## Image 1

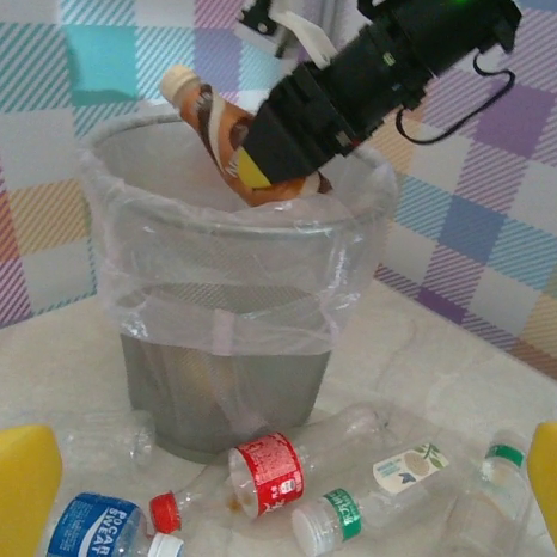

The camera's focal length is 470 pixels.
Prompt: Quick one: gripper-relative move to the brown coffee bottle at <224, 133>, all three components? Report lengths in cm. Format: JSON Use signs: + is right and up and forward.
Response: {"right_cm": -5.1, "up_cm": 0.9, "forward_cm": 30.7}

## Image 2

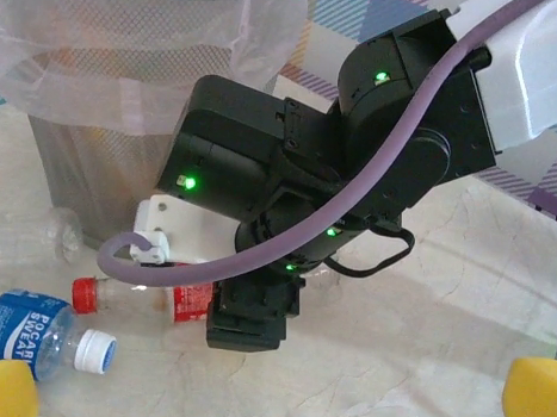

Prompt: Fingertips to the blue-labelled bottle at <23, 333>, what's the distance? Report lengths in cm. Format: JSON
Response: {"value_cm": 30.2}

